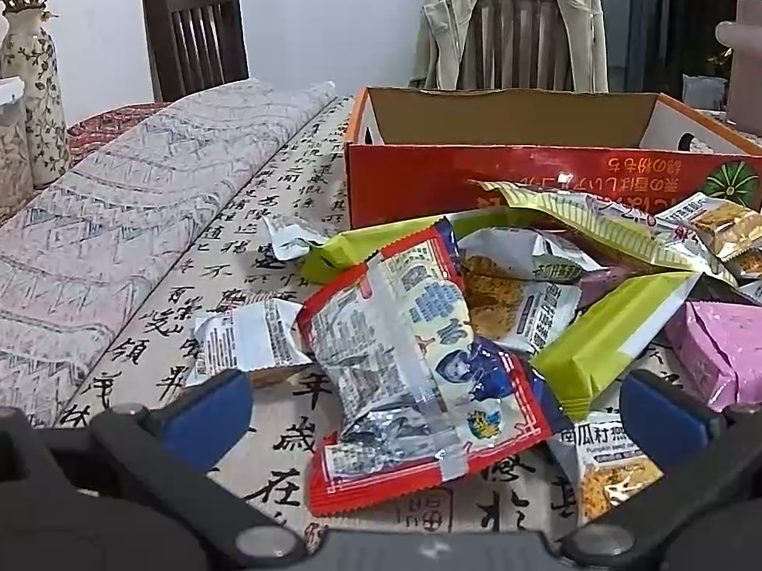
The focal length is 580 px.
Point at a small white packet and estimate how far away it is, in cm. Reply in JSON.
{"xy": [525, 254], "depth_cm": 28.5}
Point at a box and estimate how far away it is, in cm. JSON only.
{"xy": [620, 160], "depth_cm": 38.3}
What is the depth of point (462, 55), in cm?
153.0
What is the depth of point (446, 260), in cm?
28.3
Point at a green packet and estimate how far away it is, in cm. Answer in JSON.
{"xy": [615, 331], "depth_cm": 24.9}
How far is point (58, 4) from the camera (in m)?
0.647
